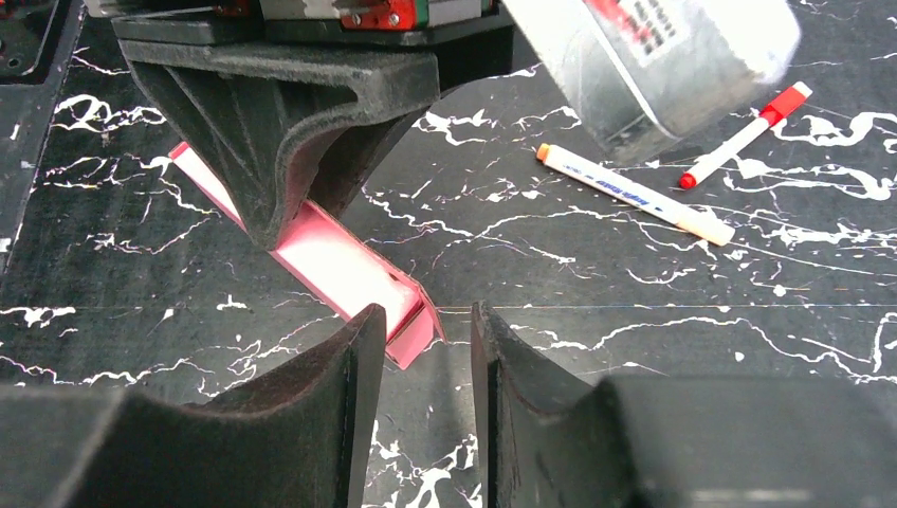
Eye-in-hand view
**Question:** Which way should the gripper move sideways to bump into the orange-tipped pen at 632,195, left or right, from the camera's view?
[a] right
[b] left
**Answer:** [a]

**Question:** Stitching this image onto the left end of a panorama, would the orange-tipped pen at 632,195 sit nearer the stitch line than the far edge?
[a] no
[b] yes
**Answer:** [b]

**Question:** To blur out the red-capped pen at 744,137 for privacy, which half of the image should I blur, left or right?
[a] right
[b] left
**Answer:** [a]

